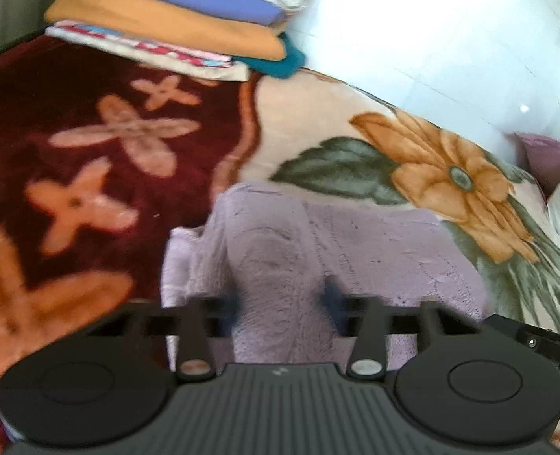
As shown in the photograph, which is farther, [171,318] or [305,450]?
[171,318]

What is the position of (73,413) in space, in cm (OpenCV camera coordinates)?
(-4.2, 3.9, 3.9)

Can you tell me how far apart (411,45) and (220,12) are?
51.0cm

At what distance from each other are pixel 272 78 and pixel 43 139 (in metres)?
0.383

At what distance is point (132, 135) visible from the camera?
267mm

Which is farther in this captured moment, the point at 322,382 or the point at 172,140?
the point at 172,140

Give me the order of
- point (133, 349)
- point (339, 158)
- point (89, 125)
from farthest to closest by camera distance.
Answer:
point (339, 158)
point (89, 125)
point (133, 349)

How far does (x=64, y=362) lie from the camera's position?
5.3 cm

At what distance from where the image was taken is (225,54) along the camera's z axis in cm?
40.9

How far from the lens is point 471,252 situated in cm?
32.5

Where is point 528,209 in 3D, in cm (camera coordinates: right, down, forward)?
(66.0, -3.8, 56.5)

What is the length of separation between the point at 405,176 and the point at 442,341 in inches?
17.11

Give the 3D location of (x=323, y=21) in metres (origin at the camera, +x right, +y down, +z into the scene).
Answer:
(0.105, -0.490, 0.567)

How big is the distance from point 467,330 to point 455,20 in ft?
2.691

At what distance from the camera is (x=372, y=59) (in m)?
0.634

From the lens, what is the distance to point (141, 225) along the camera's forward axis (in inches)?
8.11

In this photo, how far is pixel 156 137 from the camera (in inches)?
11.25

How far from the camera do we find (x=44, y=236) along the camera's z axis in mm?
162

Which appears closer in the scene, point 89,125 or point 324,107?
point 89,125

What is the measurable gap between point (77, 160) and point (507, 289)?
50.3cm

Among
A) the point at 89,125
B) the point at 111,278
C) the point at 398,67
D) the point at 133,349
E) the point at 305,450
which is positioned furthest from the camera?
the point at 398,67

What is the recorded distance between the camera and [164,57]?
381mm

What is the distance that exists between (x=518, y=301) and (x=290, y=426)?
39.1 cm
